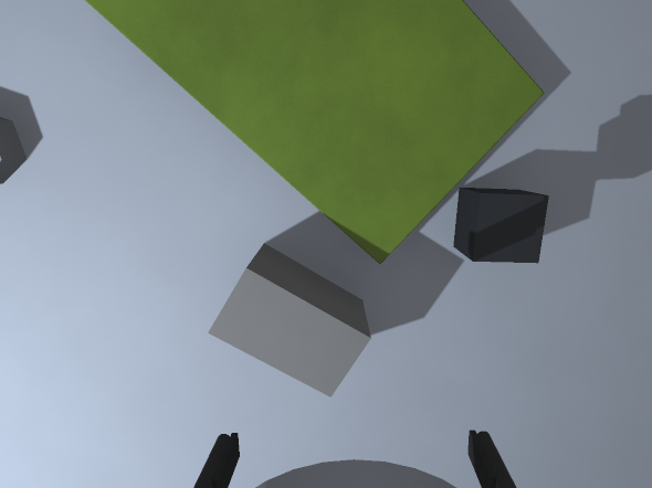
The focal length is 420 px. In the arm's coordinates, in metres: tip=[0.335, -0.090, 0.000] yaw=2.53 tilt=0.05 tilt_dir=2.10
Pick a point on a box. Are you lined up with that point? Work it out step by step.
Box: at (342, 92)
Going straight down, the gripper lands at: (346, 351)
Gap right in the picture ≈ 0.002 m
Gap up in the picture ≈ 0.136 m
Picture right, in the arm's axes = (cos(yaw), sin(yaw)) = (cos(2.53), sin(2.53)) = (-0.819, 0.574)
Picture up, in the arm's axes = (-sin(yaw), cos(yaw)) = (-0.574, -0.819)
Move = gap right × picture right + gap up × picture up = 0.002 × (-0.819, 0.574) + 0.136 × (-0.574, -0.819) = (-0.080, -0.110) m
Target = tip + move = (0.335, -0.090) + (-0.080, -0.110) = (0.255, -0.200) m
Length of the move = √((-0.080)² + (-0.110)²) = 0.136 m
Lined up (within 0.02 m)? 0.136 ≥ 0.02, so no
